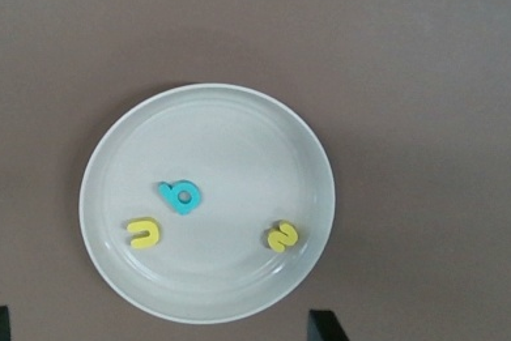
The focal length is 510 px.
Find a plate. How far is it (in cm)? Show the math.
Pixel: (255, 163)
Edges: (80, 203), (333, 203)
Size in pixels = 333 − 80 = 253 px
Real size ≈ 19.7 cm
Depth = focal length × real size ÷ size in pixels = 510 × 19.7 ÷ 253 = 39.7 cm
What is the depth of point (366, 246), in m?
0.43
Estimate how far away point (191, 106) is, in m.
0.39
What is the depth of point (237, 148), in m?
0.40
